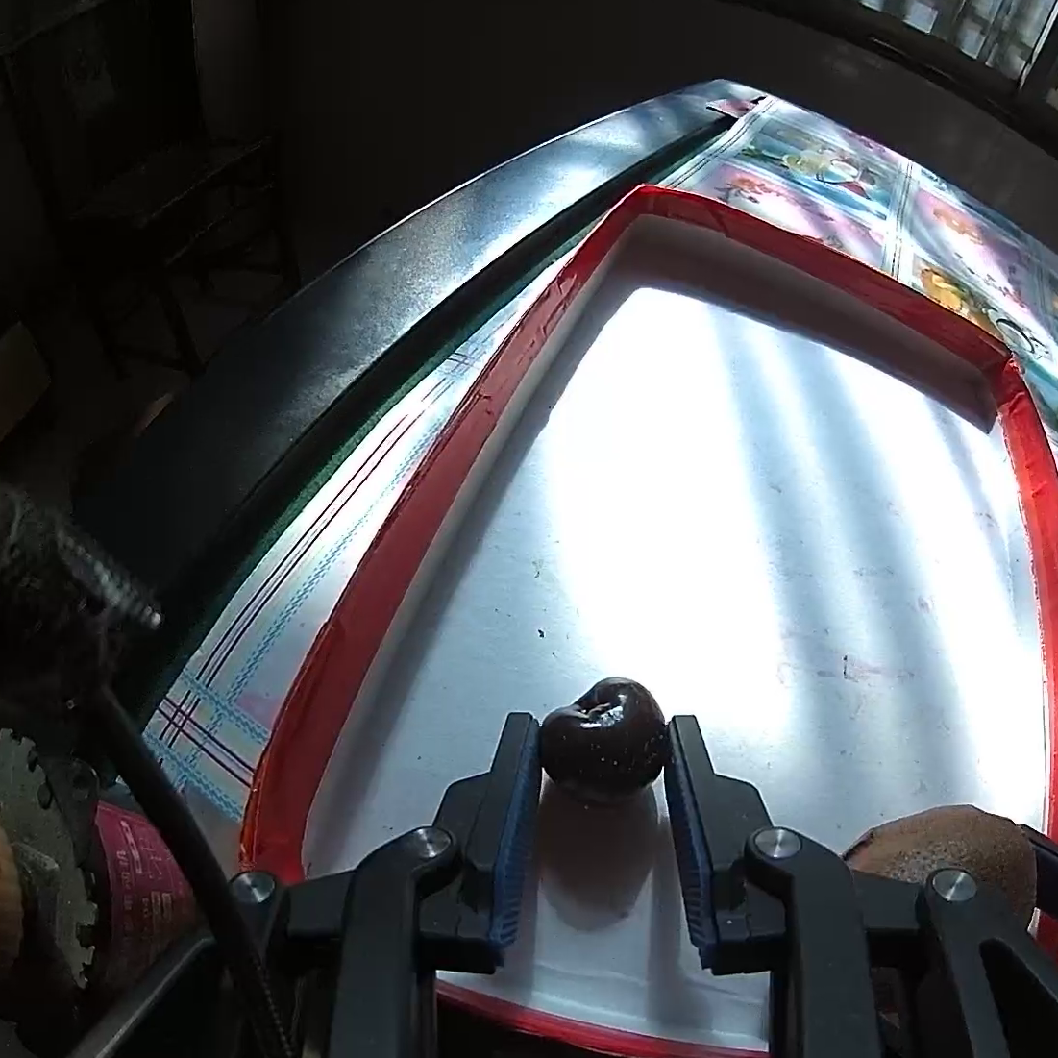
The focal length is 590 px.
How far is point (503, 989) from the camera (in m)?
0.11
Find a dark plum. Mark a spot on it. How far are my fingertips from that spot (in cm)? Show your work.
Where the fingertips would meet: at (600, 732), depth ≈ 13.1 cm
Dark plum: at (604, 741), depth ≈ 11.6 cm
Ahead = object depth − fingertip depth = 11.6 − 13.1 = -1.5 cm
Right of the fingertips ≈ 0.1 cm
Down from the fingertips ≈ -0.2 cm
Total distance = √(ahead² + right² + down²) = √((-1.5)² + 0.1² + (-0.2)²) = 1.5 cm
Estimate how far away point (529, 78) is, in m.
0.98
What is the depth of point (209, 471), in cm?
14.8
